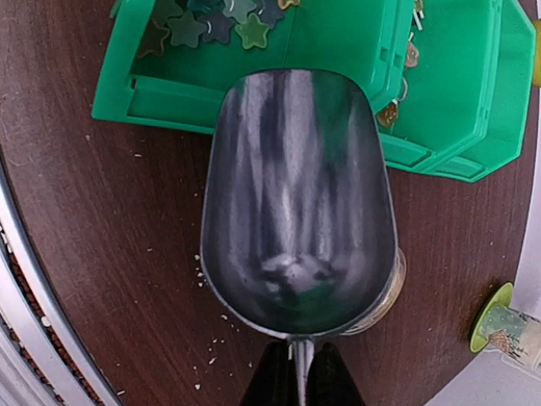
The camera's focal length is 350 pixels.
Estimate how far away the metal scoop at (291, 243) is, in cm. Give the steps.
Real size ~ 5.7 cm
Edges: (200, 261), (394, 223)
Size in pixels = sqrt((394 - 200)**2 + (261 - 223)**2) = 198 px
Depth = focal length * real size / size in pixels = 350 * 5.7 / 198 = 10.1 cm
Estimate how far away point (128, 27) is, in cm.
10.5
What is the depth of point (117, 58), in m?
0.115
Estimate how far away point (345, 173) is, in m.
0.103
